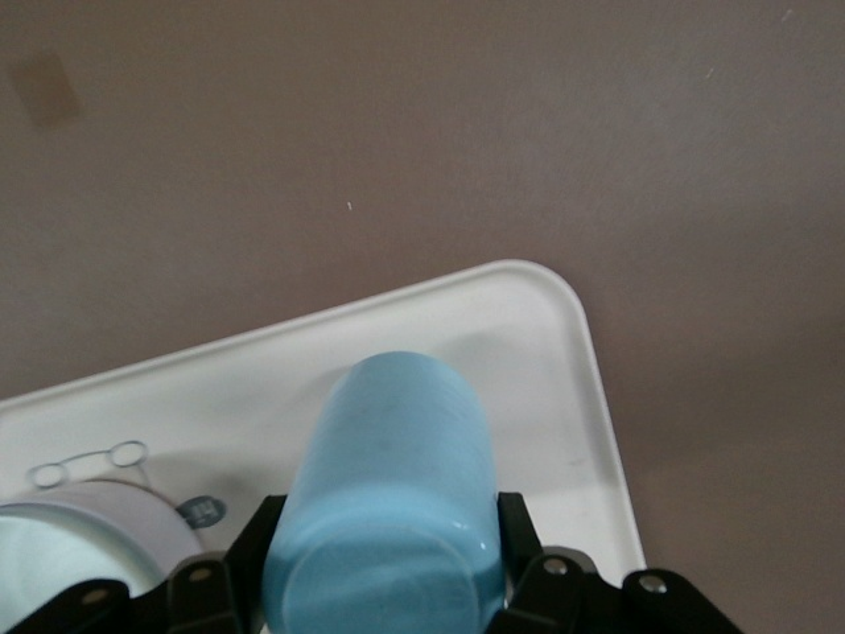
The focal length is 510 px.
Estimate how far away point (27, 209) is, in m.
0.232
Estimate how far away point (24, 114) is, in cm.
22.8
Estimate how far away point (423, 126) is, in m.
0.228
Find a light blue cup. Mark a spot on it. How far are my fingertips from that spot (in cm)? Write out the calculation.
Where the fingertips would meet: pixel (394, 516), depth ≈ 16.4 cm
Light blue cup: pixel (386, 544), depth ≈ 11.2 cm
Ahead = object depth - fingertip depth = 11.2 - 16.4 = -5.2 cm
Right of the fingertips ≈ 0.1 cm
Down from the fingertips ≈ -1.4 cm
Total distance = √(ahead² + right² + down²) = √((-5.2)² + 0.1² + (-1.4)²) = 5.4 cm
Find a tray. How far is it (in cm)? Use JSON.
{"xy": [206, 425], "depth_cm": 24.2}
